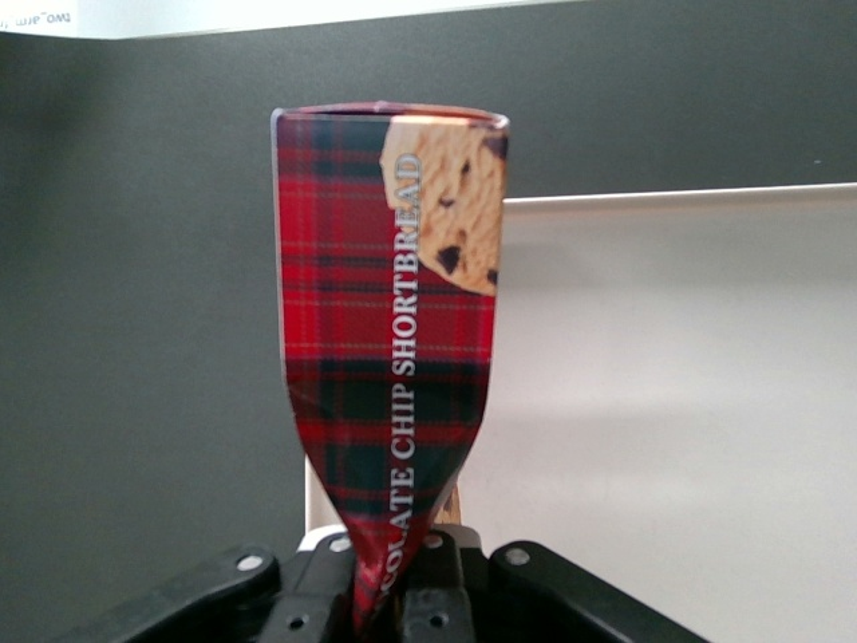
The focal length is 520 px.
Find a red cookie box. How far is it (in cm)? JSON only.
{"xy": [387, 348], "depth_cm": 8.2}
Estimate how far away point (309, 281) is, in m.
0.080
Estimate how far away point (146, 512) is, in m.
0.284
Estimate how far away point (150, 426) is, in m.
0.288
